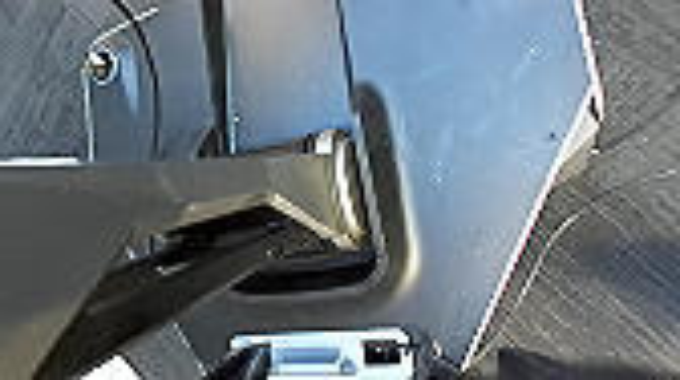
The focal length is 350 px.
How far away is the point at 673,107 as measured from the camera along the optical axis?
0.526 metres

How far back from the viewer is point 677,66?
52.2cm

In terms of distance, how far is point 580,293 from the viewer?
0.572 meters

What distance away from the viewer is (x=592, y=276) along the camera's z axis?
565 mm
